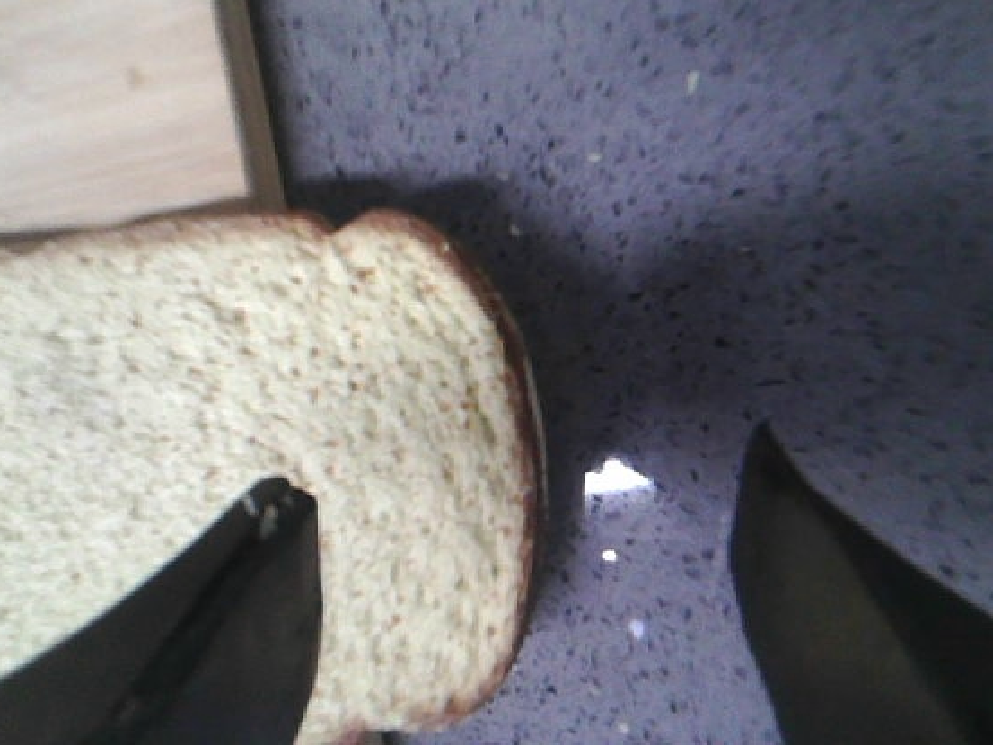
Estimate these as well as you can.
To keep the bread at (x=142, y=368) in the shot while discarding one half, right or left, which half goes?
Right
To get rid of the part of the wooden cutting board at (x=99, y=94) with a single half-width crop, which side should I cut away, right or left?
Left
